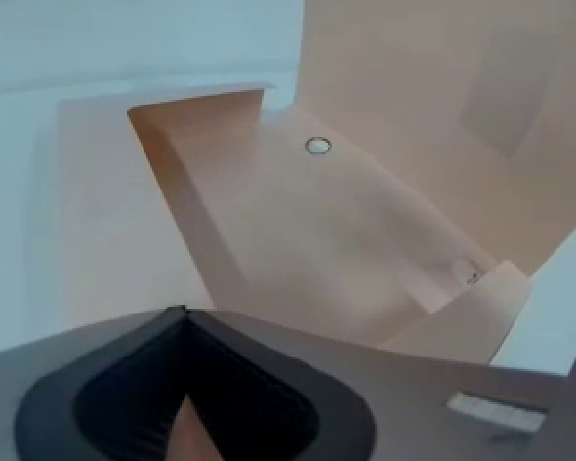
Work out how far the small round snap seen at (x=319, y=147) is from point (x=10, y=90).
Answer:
Approximately 447 mm
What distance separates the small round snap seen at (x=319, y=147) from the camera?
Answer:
Approximately 315 mm
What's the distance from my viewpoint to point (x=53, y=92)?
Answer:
Approximately 298 mm
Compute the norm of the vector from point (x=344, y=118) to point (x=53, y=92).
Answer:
Approximately 401 mm
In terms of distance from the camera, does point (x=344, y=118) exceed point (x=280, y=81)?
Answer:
No
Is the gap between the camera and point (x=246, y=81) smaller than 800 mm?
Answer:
Yes
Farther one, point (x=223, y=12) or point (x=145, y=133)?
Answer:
Point (x=223, y=12)
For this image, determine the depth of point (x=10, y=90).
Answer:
Approximately 269 mm
